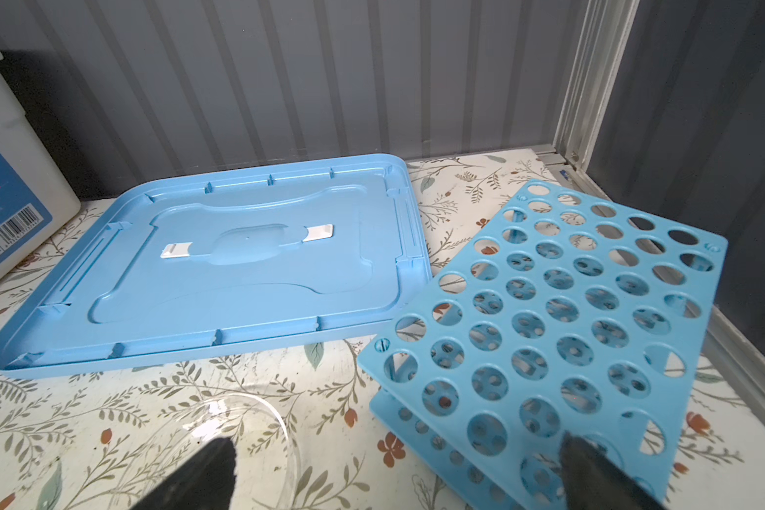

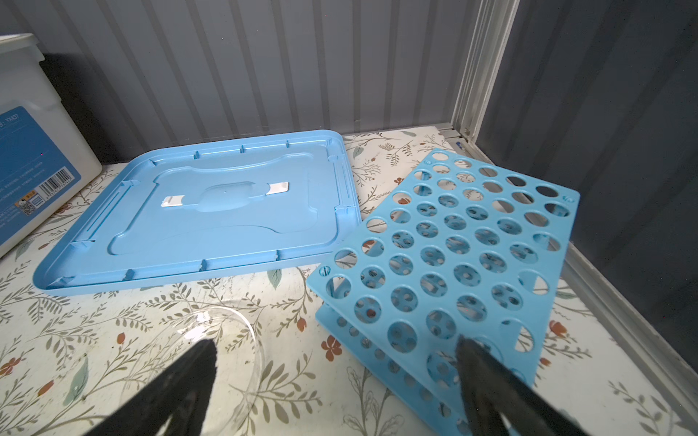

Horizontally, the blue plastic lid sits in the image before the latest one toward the left.
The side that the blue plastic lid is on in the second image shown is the left.
